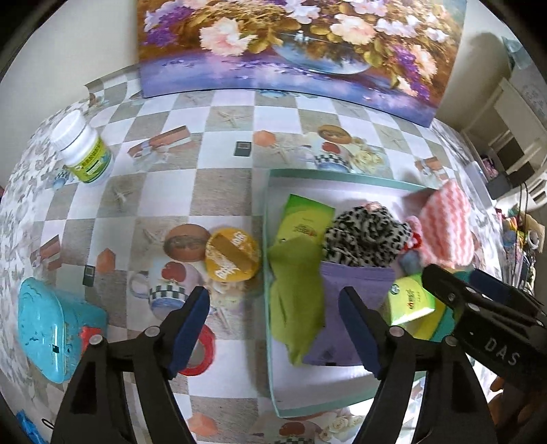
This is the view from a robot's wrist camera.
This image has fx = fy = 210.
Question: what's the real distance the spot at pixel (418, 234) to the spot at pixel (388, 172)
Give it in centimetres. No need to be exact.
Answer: ~12cm

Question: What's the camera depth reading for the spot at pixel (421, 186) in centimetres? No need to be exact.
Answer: The spot at pixel (421, 186) sits about 22cm away.

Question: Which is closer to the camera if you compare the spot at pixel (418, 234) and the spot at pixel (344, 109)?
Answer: The spot at pixel (418, 234), it seems.

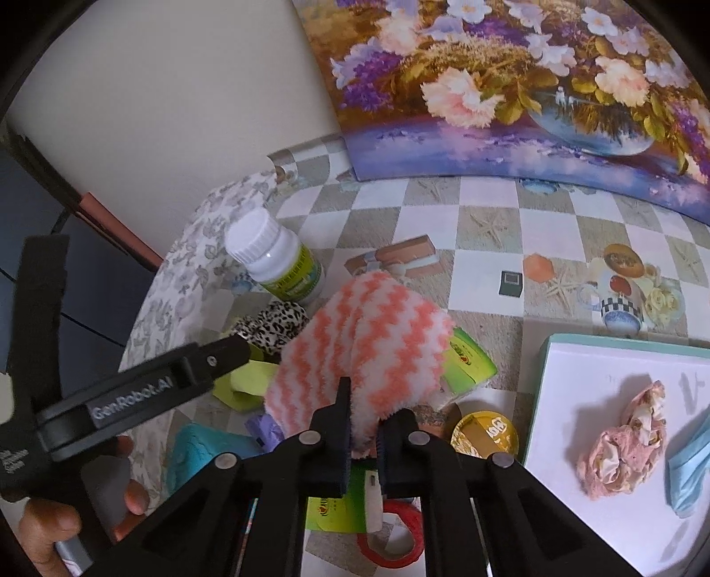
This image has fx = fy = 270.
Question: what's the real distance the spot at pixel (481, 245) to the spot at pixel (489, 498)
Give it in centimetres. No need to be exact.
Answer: ~23cm

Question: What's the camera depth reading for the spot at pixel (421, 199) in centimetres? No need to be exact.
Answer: The spot at pixel (421, 199) sits about 29cm away.

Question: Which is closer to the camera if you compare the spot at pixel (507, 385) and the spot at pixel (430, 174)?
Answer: The spot at pixel (507, 385), it seems.

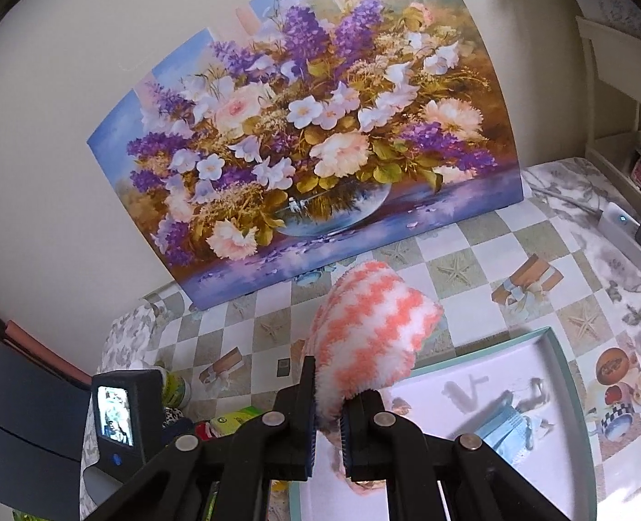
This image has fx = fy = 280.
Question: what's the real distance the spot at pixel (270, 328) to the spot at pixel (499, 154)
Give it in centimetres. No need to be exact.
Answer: ~41cm

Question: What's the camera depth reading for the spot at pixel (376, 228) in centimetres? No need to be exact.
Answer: The spot at pixel (376, 228) sits about 39cm away.

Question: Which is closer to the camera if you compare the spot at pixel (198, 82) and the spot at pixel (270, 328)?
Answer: The spot at pixel (198, 82), it seems.

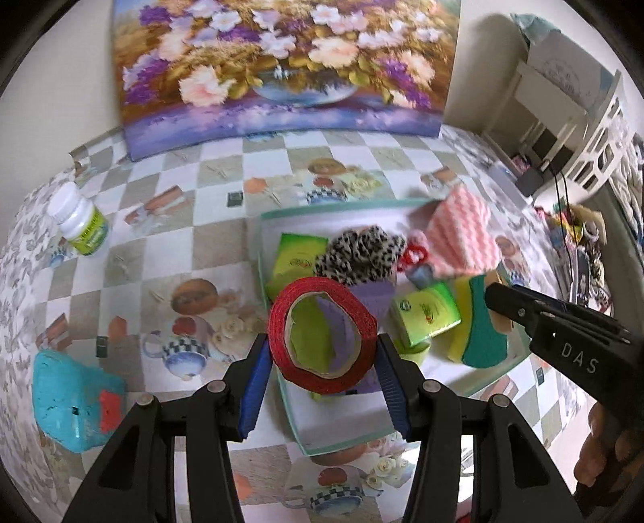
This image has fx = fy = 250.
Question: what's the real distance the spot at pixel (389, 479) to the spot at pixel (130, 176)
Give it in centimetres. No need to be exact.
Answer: ~53cm

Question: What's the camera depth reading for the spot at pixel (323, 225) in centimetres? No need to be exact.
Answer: The spot at pixel (323, 225) sits about 28cm away.

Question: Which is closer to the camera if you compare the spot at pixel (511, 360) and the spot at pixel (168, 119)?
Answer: The spot at pixel (511, 360), it seems.

